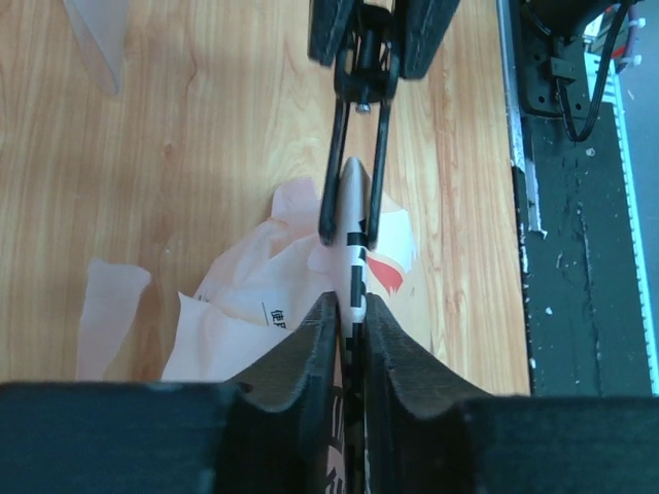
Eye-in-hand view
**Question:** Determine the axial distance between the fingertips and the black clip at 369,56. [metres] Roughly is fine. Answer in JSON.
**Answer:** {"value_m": 0.03}

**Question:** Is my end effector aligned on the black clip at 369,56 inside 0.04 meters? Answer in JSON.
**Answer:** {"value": false}

